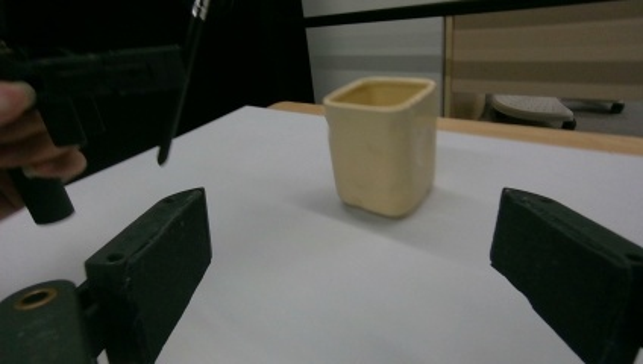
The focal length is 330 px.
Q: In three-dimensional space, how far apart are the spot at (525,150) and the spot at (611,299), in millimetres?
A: 365 millimetres.
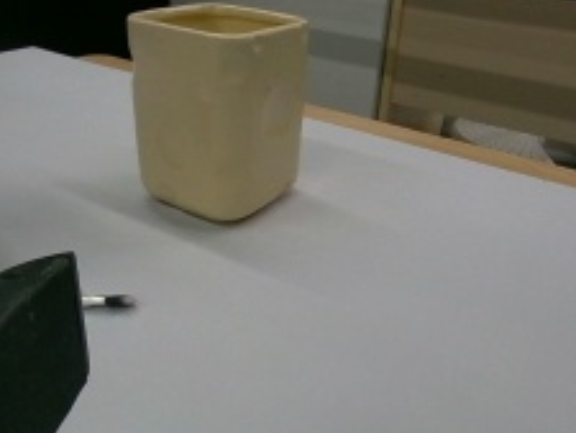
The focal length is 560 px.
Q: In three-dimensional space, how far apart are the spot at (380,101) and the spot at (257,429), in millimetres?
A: 1478 millimetres.
